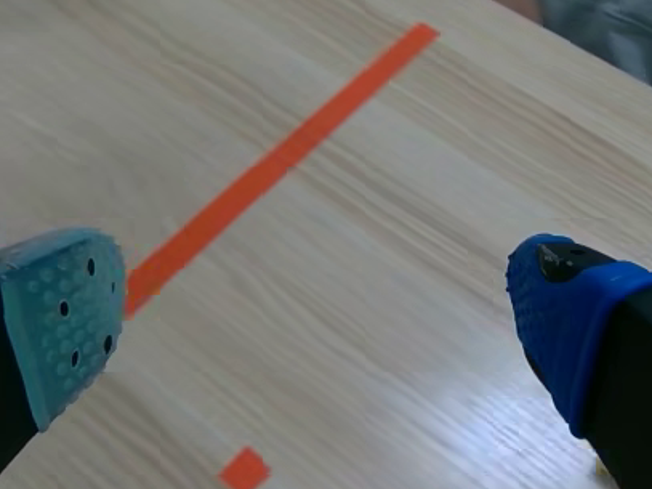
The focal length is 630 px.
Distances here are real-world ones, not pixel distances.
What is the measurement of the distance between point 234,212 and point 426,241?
4.76 inches

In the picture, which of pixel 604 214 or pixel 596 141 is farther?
pixel 596 141

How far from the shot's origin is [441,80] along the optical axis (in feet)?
1.504

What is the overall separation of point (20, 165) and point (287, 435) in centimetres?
24.0

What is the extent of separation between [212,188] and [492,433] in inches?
8.80

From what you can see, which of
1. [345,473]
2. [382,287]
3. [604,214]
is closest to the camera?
[345,473]

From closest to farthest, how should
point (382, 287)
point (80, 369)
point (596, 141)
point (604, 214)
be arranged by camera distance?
point (80, 369) → point (382, 287) → point (604, 214) → point (596, 141)

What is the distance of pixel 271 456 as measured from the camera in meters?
0.325

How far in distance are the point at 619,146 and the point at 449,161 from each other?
129mm

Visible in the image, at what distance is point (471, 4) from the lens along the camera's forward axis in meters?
0.502

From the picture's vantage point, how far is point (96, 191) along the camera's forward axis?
39.9cm

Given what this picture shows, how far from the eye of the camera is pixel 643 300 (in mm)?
89

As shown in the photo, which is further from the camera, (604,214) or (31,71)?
(31,71)

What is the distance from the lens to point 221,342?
1.161 ft

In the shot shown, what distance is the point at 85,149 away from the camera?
0.414 meters

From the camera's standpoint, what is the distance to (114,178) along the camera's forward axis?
1.326ft

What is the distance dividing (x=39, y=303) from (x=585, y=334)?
3.50 inches

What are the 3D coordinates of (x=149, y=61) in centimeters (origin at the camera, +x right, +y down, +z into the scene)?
(-12.5, -13.0, 45.4)

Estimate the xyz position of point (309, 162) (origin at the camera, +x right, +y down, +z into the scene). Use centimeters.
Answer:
(-1.0, -5.4, 41.7)

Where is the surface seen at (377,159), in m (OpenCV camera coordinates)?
(0.035, -0.057, 0.420)

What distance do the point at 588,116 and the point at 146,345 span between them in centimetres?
34.3

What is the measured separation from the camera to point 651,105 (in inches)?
18.01

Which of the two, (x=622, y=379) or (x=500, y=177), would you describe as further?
(x=500, y=177)
